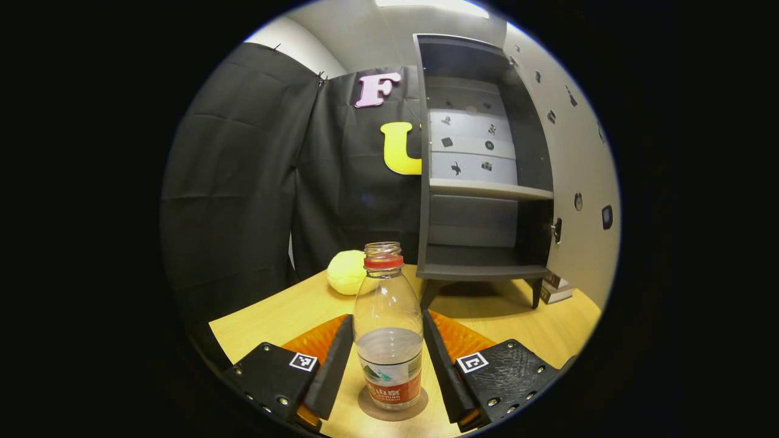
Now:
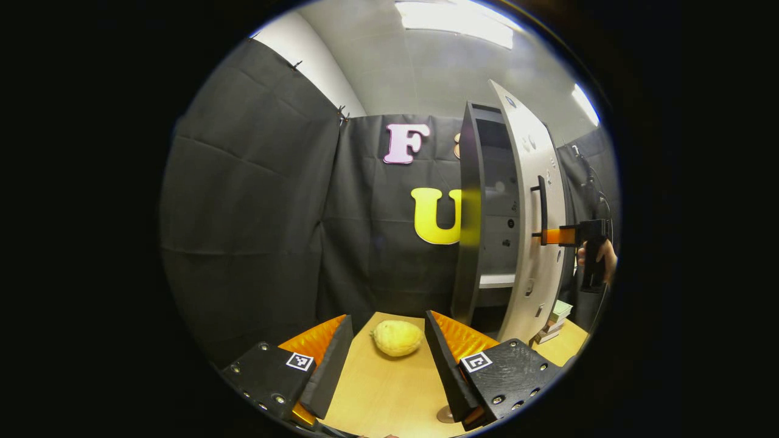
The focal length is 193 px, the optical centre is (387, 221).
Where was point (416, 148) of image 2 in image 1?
[387, 92]
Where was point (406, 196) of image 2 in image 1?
[375, 132]
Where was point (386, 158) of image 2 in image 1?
[357, 103]
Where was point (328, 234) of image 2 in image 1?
[303, 178]
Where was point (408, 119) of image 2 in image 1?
[380, 71]
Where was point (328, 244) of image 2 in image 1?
[304, 188]
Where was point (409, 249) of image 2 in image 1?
[378, 182]
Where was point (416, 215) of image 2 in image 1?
[386, 147]
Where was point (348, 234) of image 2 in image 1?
[321, 175]
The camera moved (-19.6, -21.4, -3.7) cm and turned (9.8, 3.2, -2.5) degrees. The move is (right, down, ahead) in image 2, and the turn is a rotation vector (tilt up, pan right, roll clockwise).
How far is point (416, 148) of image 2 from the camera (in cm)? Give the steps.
In image 1: (387, 92)
Lens distortion: too large to triangulate
Depth ≈ 107.4 cm
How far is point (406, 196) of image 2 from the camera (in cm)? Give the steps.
In image 1: (375, 132)
Lens distortion: too large to triangulate
Depth ≈ 101.7 cm
